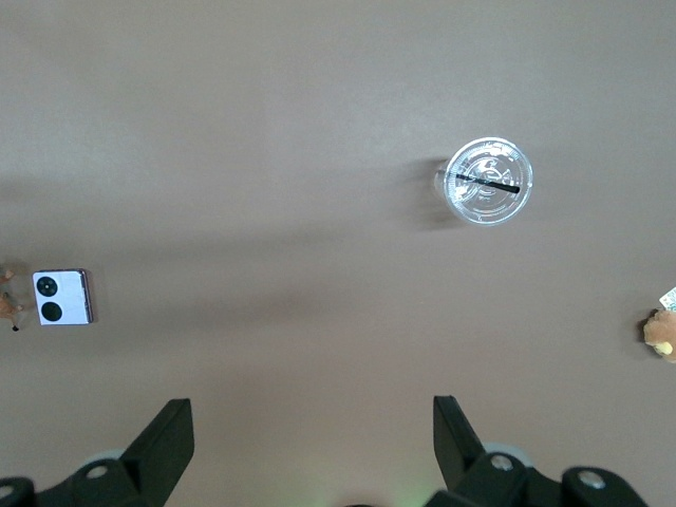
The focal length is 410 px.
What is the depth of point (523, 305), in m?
0.619
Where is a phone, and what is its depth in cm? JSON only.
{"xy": [61, 289], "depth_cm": 61.2}
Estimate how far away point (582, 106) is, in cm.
56.1
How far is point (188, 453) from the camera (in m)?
0.146
